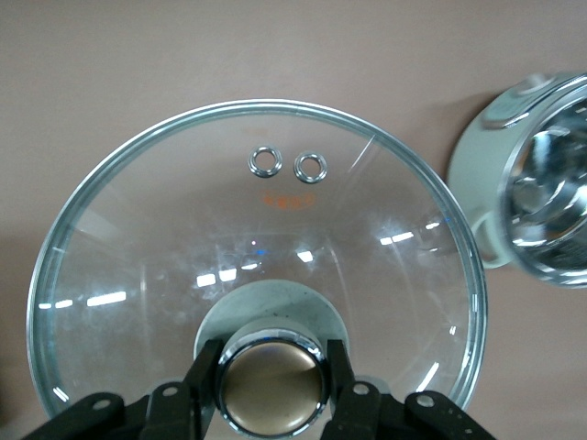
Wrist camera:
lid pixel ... (257, 238)
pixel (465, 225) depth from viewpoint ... 20 cm
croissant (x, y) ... not in view
